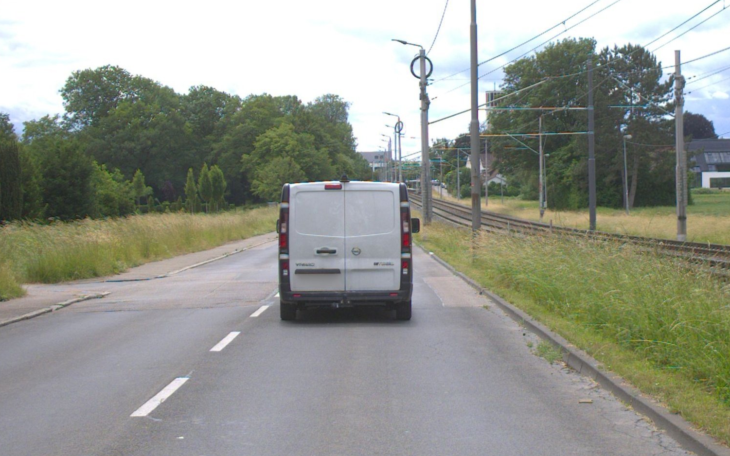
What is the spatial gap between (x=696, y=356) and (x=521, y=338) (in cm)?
613

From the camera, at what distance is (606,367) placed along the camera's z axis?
15.4m

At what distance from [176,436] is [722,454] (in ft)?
12.3

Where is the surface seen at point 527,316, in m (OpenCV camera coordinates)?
(2.32, 1.26, 23.68)

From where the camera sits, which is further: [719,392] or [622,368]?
[622,368]

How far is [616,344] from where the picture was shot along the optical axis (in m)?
17.3

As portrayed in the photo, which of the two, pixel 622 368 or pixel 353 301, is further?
pixel 353 301

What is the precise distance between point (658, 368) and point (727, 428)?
3.99 metres

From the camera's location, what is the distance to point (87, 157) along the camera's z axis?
73105 millimetres

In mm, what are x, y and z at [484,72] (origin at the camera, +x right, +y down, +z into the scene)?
(2913, -3768, 40500)

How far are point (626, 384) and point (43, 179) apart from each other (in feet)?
195

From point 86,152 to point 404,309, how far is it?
5278 centimetres

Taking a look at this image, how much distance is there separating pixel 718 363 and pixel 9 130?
59.5m

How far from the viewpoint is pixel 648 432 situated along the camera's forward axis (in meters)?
11.6

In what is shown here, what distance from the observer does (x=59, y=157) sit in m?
73.3

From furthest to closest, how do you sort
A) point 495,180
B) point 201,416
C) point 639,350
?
point 495,180
point 639,350
point 201,416

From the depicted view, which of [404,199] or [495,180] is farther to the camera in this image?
[495,180]

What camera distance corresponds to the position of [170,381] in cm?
1528

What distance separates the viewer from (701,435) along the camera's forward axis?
10.8 m

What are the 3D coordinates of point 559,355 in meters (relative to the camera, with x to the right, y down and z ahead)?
(2.06, 1.34, 17.58)

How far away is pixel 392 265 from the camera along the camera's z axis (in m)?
22.0

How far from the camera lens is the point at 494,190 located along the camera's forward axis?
1602 inches

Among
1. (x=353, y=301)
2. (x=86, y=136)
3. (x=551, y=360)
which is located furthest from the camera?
(x=86, y=136)
